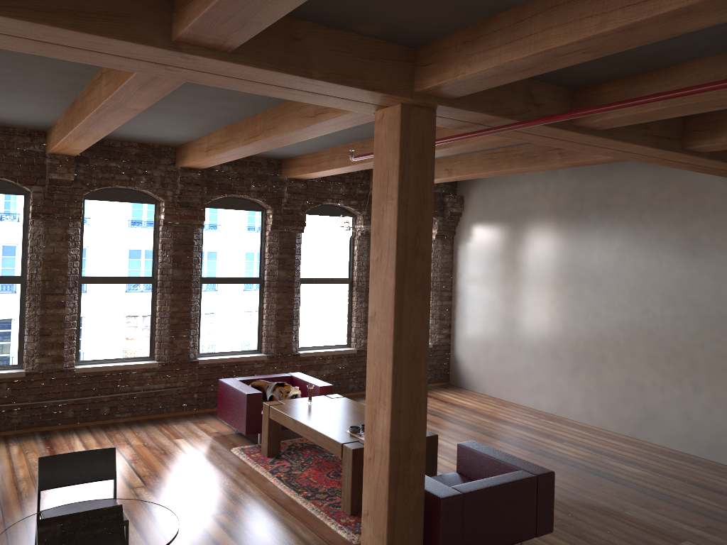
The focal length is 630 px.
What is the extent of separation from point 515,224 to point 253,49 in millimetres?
6761

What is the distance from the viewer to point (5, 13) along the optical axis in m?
2.64

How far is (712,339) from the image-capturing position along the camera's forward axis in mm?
6880

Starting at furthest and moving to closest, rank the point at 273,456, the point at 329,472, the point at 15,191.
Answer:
the point at 15,191 → the point at 273,456 → the point at 329,472

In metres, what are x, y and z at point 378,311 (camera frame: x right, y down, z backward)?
(0.10, 0.44, -4.05)

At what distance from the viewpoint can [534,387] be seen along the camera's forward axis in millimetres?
8929

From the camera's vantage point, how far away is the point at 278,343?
28.7ft

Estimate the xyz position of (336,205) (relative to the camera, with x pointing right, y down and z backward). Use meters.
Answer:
(-0.41, -0.57, -9.37)

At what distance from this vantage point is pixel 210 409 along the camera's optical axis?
8.21 metres

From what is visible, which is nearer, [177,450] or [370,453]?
[370,453]

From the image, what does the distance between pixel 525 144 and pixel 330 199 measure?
3186mm

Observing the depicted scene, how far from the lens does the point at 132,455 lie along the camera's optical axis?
6.38 meters

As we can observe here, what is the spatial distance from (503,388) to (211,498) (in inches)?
209

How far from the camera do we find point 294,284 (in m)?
8.87

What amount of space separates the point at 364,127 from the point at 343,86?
2.70 meters

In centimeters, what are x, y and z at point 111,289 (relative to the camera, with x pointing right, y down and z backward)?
(-309, 57, -769)

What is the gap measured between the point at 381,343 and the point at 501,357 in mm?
5922

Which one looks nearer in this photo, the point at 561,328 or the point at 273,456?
the point at 273,456

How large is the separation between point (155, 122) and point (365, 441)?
13.1ft

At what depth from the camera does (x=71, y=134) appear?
570 centimetres

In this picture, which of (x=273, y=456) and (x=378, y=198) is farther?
(x=273, y=456)

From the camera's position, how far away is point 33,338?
23.3 feet

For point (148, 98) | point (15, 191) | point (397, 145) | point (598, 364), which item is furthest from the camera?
point (598, 364)
